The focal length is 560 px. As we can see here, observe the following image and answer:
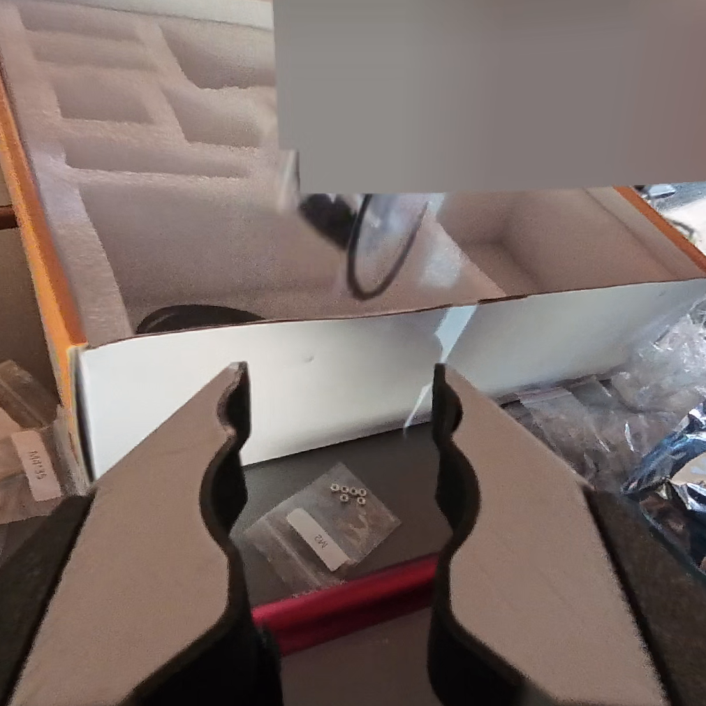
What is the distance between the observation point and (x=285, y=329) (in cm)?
18.9

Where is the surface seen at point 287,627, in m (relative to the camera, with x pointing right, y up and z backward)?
(-0.024, -0.098, -0.186)

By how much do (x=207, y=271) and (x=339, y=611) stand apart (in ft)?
0.571

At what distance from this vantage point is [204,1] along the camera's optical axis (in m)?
0.381

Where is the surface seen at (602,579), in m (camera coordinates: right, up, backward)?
(0.034, -0.031, -0.074)

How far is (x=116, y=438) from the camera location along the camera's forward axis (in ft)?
0.624

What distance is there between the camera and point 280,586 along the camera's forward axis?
211 mm

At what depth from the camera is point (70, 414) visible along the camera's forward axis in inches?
7.81

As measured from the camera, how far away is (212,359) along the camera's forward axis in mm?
184

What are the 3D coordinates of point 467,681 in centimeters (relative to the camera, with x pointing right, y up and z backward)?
(1.5, -4.3, -6.8)

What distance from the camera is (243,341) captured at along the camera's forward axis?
186 mm

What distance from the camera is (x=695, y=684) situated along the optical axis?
0.197 ft

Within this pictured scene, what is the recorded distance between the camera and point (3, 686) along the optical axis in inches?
2.32
